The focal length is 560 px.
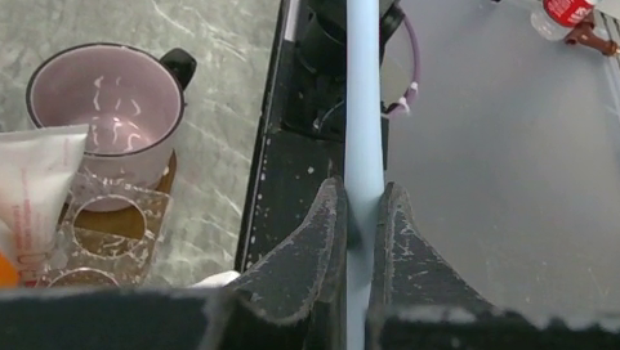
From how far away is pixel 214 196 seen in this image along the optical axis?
0.486 metres

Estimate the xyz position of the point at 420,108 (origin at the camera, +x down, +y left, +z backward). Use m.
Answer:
(-0.075, -0.126, -0.616)

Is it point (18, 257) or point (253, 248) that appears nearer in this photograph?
point (18, 257)

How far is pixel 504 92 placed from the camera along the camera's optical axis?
68.7cm

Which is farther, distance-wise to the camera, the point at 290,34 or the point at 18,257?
the point at 290,34

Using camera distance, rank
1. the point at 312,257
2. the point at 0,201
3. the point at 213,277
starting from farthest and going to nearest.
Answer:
the point at 213,277, the point at 0,201, the point at 312,257

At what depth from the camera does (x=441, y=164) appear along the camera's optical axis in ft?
1.922

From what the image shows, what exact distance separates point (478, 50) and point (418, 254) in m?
0.676

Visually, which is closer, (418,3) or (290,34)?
(290,34)

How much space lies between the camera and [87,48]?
0.380 meters

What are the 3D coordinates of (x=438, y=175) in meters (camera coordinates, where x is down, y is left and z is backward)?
(0.001, -0.137, -0.577)

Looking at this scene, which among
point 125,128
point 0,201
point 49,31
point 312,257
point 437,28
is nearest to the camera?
point 312,257

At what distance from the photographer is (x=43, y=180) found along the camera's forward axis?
0.942ft

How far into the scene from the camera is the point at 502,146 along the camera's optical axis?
634 mm

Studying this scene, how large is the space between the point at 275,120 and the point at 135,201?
17.4cm

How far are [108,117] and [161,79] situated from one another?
7.5 centimetres

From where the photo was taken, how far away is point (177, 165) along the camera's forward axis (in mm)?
489

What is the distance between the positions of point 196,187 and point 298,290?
1.361 ft

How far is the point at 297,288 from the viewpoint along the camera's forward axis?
82 mm

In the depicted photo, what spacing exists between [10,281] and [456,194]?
16.20 inches

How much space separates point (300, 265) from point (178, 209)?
39.0cm

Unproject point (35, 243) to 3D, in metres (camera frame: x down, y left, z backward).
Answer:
(0.034, 0.138, -0.310)

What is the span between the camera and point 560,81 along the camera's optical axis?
742 mm
